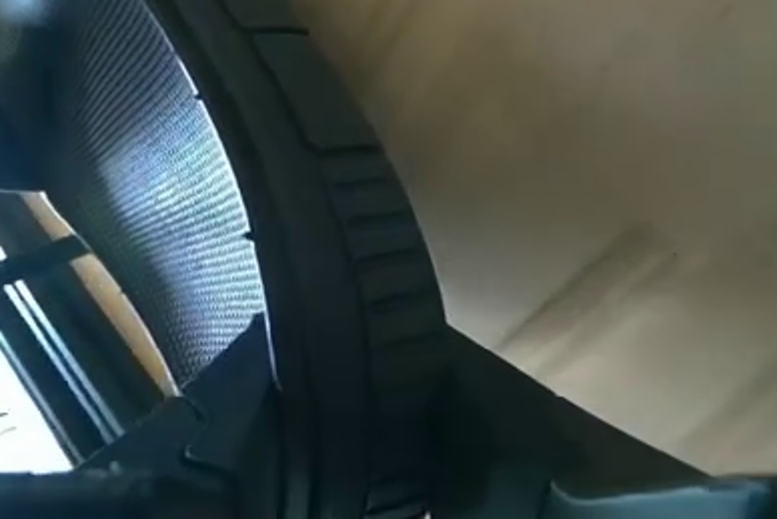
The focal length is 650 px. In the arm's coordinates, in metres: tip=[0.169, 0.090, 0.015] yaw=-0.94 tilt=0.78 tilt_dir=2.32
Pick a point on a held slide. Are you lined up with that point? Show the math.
Held slide: at (153, 211)
Where the gripper would land if lowered vertically: (459, 280)
Offset right in the picture ≈ -0.074 m
Offset up in the picture ≈ 0.001 m
Picture right, in the arm's axes = (cos(yaw), sin(yaw)) = (cos(-0.94), sin(-0.94)) = (0.590, -0.808)
Picture up, in the arm's axes = (-sin(yaw), cos(yaw)) = (0.808, 0.590)
Move = offset right × picture right + offset up × picture up = -0.074 × (0.590, -0.808) + 0.001 × (0.808, 0.590) = (-0.043, 0.060) m
New position = tip + move = (0.169, 0.090) + (-0.043, 0.060) = (0.126, 0.150) m
Length of the move = √((-0.043)² + 0.060²) = 0.074 m
Lined up (within 0.02 m)? 0.074 ≥ 0.02, so no
